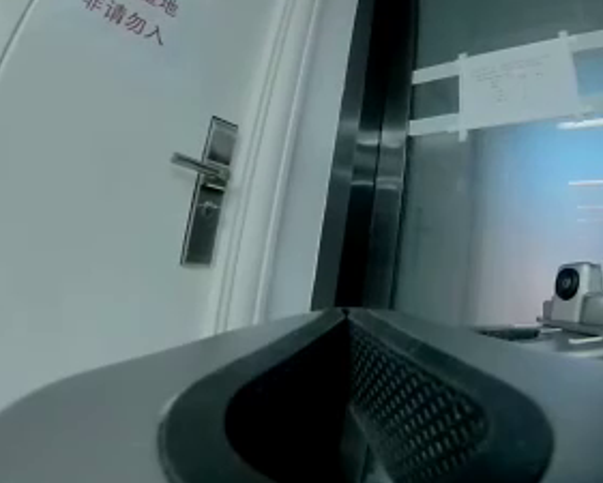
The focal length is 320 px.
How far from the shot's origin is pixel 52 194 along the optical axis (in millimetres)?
503

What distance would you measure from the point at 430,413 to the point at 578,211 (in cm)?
80.4

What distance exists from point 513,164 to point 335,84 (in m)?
0.590

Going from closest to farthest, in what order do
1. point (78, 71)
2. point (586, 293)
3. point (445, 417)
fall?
point (445, 417) < point (586, 293) < point (78, 71)

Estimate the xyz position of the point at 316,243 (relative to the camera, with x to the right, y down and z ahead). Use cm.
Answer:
(4.2, 0.7, 93.8)

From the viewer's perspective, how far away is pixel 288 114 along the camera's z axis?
2.590 ft

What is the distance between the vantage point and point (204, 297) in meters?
0.744

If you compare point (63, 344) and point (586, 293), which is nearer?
point (586, 293)

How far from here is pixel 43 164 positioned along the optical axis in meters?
0.484

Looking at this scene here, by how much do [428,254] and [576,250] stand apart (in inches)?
14.93

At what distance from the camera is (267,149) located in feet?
2.506

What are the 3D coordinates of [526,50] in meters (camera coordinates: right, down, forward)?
(0.637, -0.513, 0.668)

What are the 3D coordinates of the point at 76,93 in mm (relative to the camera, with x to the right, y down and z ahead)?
(-422, -245, 495)

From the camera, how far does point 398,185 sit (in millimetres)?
934

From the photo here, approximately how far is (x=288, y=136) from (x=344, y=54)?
0.429 meters

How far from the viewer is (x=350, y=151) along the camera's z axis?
92.0 centimetres

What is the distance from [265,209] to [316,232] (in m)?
0.213

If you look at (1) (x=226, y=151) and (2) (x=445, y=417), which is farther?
(1) (x=226, y=151)

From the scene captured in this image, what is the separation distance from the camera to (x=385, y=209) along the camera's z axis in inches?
37.63

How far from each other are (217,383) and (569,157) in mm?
879

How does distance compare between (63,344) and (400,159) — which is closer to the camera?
(63,344)

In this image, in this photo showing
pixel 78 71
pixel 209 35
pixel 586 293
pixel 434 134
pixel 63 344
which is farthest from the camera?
pixel 434 134

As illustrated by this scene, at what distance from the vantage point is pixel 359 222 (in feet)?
3.110
